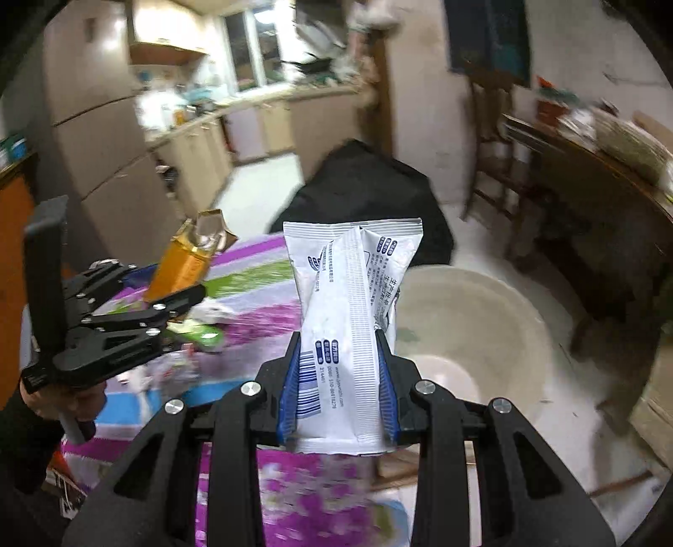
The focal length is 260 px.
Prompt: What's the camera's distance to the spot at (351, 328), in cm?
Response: about 11.1 centimeters

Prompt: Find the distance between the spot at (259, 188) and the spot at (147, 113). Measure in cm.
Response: about 149.6 centimeters

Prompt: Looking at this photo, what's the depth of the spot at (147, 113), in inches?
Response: about 61.6 inches

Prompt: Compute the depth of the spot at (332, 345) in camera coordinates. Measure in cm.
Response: about 10.6 centimeters

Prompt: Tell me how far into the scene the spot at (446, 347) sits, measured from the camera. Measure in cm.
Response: about 42.0 centimeters

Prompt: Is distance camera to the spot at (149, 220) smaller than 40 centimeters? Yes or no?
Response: no

